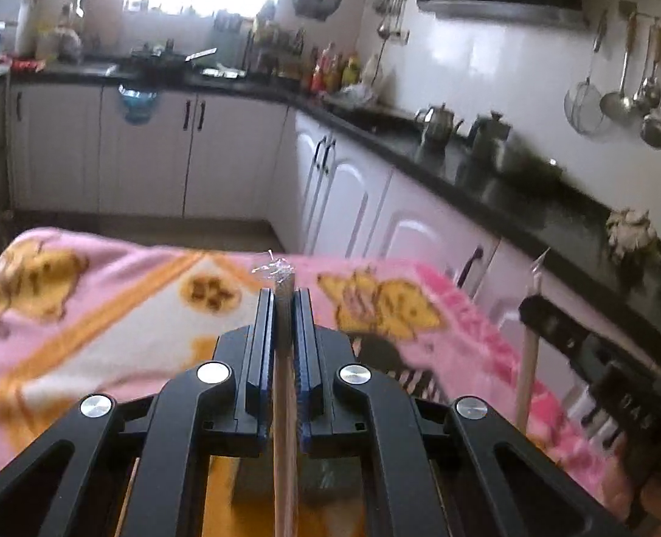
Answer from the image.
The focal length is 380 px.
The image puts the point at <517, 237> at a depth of 63.3 centimeters.
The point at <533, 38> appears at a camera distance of 101.8 centimeters.
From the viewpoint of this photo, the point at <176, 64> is 130.8 centimeters away.
